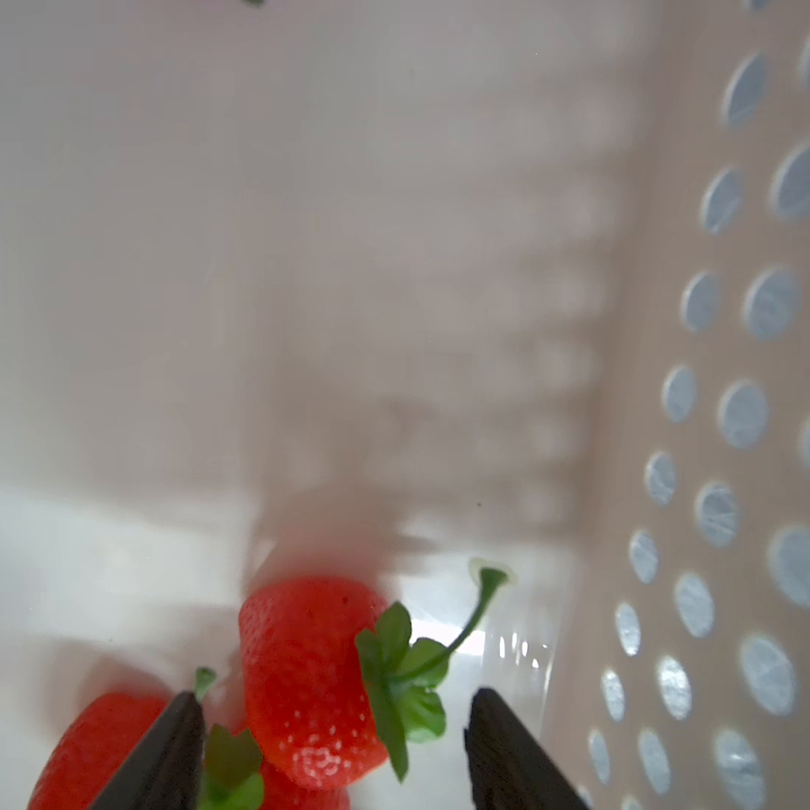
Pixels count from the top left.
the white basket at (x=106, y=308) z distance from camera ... 116 millimetres.
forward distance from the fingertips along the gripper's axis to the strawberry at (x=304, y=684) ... 13 millimetres.
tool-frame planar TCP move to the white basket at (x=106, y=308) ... Left: 55 millimetres, then up: 61 millimetres.
